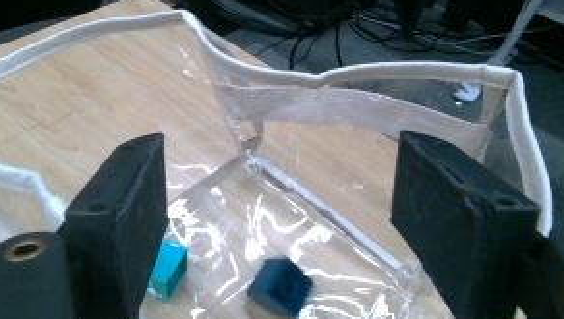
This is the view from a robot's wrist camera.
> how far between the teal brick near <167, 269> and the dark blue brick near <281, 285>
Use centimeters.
Just about 8 centimeters.
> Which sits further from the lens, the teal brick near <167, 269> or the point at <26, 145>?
The point at <26, 145> is deeper.
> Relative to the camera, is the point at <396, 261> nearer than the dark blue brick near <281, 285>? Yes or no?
No
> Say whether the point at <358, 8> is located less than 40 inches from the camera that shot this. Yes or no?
No
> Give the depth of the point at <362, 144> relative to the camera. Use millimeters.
Roughly 448 millimeters.
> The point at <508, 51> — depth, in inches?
Estimated at 66 inches.
